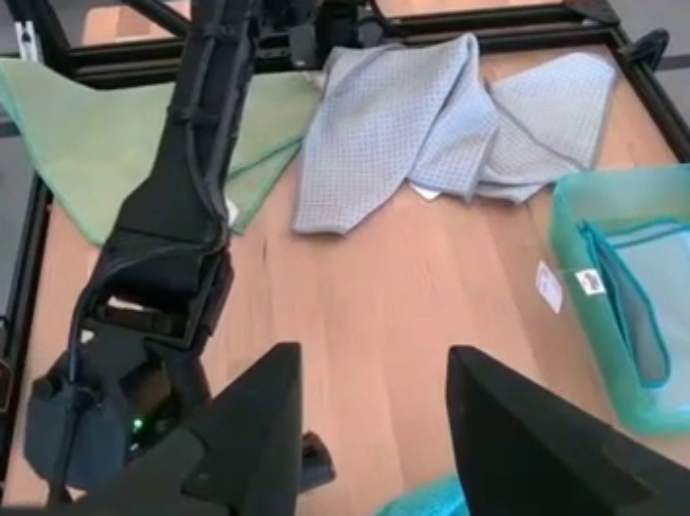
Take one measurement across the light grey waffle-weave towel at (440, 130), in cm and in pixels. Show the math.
True size ≈ 37.1 cm
Edge pixels: (304, 145), (606, 112)
Size in pixels = sqrt((606 - 304)^2 + (145 - 112)^2) = 304 px
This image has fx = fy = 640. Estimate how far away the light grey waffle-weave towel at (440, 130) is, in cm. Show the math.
Depth = focal length * true size / size in pixels = 640 * 37.1 / 304 = 78.1 cm
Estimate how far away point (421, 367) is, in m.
0.584
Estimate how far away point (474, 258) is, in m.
0.653
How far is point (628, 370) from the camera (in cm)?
51.6
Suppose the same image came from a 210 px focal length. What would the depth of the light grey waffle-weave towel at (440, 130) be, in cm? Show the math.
Depth = focal length * true size / size in pixels = 210 * 37.1 / 304 = 25.6 cm
